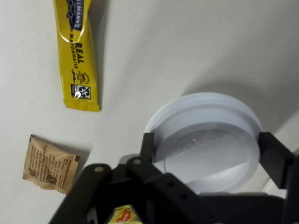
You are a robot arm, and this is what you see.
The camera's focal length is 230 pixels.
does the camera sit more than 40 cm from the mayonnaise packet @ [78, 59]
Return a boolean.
false
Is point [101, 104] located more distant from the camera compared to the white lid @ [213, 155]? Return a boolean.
true
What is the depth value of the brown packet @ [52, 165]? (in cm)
22.1
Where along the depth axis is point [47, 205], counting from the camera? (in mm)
262
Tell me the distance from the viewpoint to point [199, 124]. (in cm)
14.2
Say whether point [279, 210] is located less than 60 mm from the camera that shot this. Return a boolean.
false
